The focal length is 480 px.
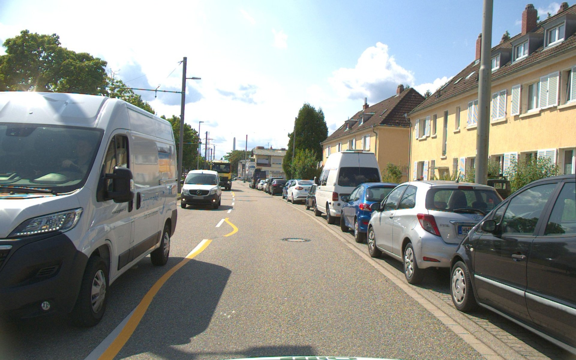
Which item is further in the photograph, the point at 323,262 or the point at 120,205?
the point at 323,262

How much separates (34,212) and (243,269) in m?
3.92

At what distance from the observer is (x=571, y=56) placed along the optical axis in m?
18.3

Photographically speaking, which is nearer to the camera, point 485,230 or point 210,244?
point 485,230

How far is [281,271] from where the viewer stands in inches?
308

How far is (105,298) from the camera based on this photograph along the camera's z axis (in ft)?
17.0

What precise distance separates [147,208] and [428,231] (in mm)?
3999

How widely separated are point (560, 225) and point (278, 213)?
16.4 meters

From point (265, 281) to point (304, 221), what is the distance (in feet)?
33.5

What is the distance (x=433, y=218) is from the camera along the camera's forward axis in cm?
703

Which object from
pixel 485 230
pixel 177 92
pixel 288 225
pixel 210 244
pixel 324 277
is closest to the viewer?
pixel 485 230

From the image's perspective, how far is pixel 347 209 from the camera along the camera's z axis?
13844 millimetres

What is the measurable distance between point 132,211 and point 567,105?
17.9 metres

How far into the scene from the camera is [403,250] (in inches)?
302

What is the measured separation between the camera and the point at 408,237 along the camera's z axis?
7.57 meters

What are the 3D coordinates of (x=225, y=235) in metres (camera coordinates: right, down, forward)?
(-1.78, 1.47, 12.74)

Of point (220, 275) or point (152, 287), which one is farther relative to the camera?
point (220, 275)

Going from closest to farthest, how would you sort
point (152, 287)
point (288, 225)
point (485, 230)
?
point (485, 230), point (152, 287), point (288, 225)

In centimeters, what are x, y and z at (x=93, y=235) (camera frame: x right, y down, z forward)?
(-201, 56, 490)

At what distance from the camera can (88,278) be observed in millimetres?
4859

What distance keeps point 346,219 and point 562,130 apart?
10482 mm

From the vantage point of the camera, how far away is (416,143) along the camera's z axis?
3531 centimetres

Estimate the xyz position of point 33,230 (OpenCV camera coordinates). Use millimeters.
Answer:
(-2494, 487, 4661)
